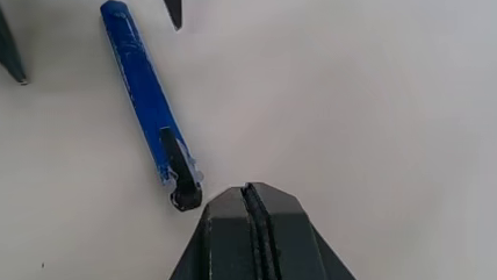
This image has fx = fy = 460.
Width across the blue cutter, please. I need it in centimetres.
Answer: 1.3 cm
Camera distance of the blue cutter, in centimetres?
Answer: 17.3 cm
